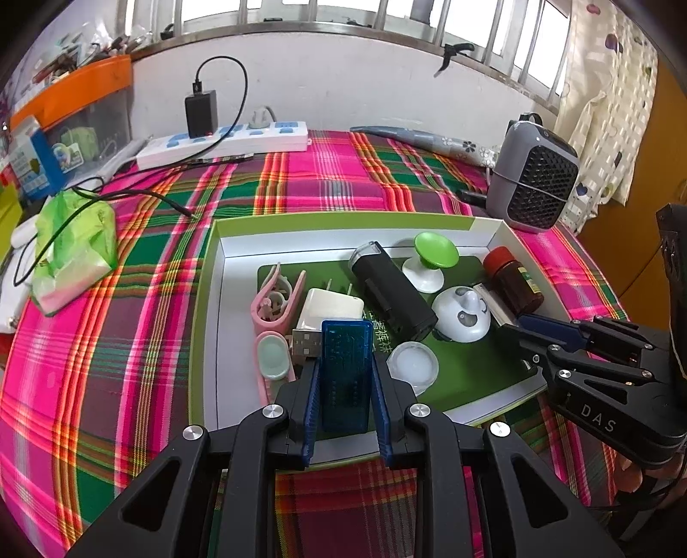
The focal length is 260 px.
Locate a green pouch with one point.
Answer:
(73, 249)

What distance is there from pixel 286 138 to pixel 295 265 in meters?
0.22

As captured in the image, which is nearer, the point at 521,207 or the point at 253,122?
the point at 521,207

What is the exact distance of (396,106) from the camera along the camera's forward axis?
475 mm

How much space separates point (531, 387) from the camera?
0.14 m

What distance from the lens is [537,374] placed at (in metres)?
0.15

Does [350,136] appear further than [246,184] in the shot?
Yes

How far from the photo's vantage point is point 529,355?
0.408 feet

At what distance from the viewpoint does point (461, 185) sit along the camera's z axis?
0.31 meters

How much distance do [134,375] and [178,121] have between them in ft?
1.83

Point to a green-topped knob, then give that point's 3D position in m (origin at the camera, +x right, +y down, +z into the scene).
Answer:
(434, 260), at (0.059, -0.020, 0.161)

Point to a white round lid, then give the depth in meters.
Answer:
(412, 365), 0.125 meters

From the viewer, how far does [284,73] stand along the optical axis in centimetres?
38.7

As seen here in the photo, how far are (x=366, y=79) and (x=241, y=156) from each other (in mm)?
352

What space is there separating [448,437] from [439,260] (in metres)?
0.12

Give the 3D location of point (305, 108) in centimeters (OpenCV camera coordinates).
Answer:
(-7.7, -38.7, 45.7)

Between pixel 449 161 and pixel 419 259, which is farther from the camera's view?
pixel 449 161

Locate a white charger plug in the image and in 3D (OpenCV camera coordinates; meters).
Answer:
(333, 305), at (-0.005, 0.007, 0.142)

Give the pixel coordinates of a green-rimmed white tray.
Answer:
(344, 221)

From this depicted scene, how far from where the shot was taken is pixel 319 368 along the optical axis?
109 millimetres

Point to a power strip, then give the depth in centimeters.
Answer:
[223, 144], 28.4 centimeters

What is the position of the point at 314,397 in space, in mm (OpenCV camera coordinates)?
(-10, 39, 91)

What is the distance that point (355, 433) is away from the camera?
0.373 feet
